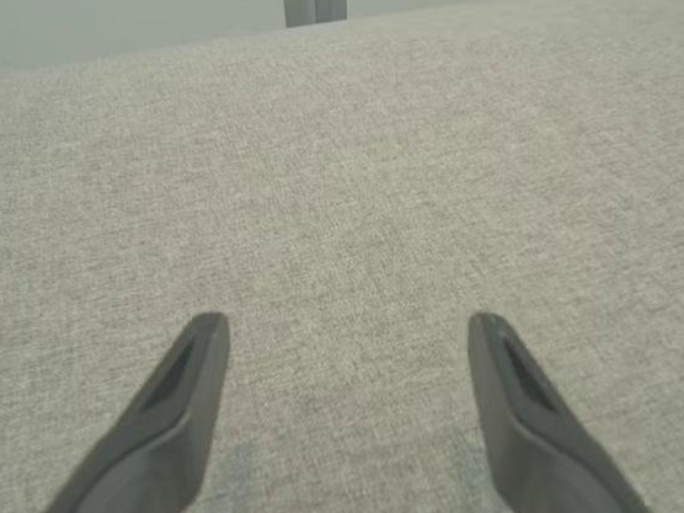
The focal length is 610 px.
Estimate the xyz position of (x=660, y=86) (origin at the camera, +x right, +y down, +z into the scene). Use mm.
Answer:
(125, -67, 241)

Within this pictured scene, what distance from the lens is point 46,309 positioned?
154mm

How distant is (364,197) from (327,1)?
1.723 feet

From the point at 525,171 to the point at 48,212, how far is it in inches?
5.95

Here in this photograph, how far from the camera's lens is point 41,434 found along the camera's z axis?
0.411ft

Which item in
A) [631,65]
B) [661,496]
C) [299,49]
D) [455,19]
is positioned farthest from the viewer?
[455,19]

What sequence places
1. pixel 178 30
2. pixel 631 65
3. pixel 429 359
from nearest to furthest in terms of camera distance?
pixel 429 359, pixel 631 65, pixel 178 30

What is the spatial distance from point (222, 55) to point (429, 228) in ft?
0.557

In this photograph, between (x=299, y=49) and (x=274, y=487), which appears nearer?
(x=274, y=487)

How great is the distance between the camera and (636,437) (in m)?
0.123

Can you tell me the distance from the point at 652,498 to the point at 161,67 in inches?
10.39

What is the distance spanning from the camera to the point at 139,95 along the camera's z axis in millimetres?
254

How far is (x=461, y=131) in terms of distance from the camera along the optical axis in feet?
0.709

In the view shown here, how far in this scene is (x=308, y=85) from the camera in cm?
25.2

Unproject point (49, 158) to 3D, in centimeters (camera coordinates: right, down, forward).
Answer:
(-10.4, -3.5, 21.3)

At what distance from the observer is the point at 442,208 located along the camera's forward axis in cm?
18.2

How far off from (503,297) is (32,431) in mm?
116

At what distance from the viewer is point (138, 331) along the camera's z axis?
147 millimetres

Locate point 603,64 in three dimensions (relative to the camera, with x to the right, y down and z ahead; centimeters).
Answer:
(11.0, -8.1, 26.0)

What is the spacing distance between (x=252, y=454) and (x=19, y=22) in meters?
0.572

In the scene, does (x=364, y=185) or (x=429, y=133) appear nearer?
(x=364, y=185)

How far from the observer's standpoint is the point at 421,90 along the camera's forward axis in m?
0.244
